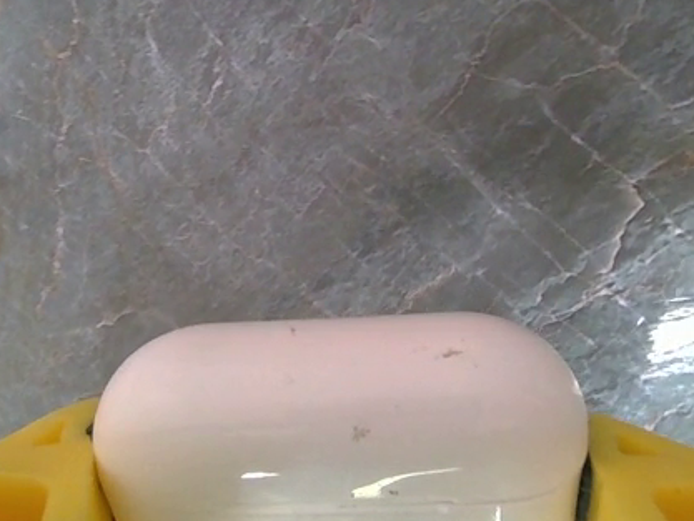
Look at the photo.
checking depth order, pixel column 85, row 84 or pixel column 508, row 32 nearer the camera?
pixel column 508, row 32
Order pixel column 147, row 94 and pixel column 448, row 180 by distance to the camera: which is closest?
pixel column 448, row 180
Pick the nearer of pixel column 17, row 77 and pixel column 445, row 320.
pixel column 445, row 320
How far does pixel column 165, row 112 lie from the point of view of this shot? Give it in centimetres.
around 16.0 centimetres
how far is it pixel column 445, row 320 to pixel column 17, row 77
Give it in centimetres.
around 15.8 centimetres
